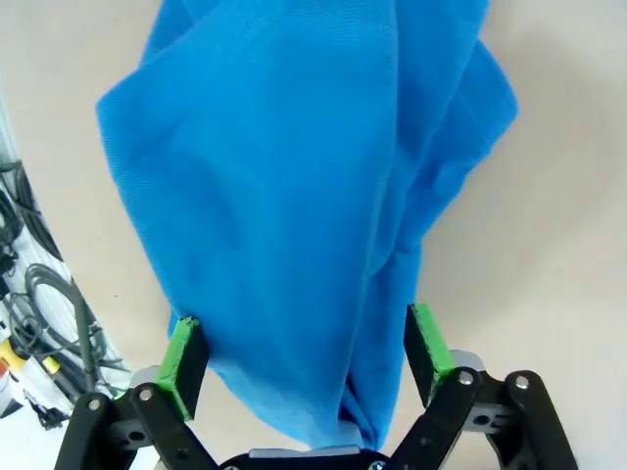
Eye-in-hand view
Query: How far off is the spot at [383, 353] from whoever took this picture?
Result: The depth is 177 mm.
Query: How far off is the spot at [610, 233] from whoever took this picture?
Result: The depth is 148 mm.
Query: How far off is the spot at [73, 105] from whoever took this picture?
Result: The depth is 183 mm.
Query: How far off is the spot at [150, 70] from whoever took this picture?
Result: The depth is 95 mm.
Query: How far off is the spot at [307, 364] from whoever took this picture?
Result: The depth is 132 mm.
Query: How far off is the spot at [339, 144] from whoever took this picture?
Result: The depth is 99 mm.
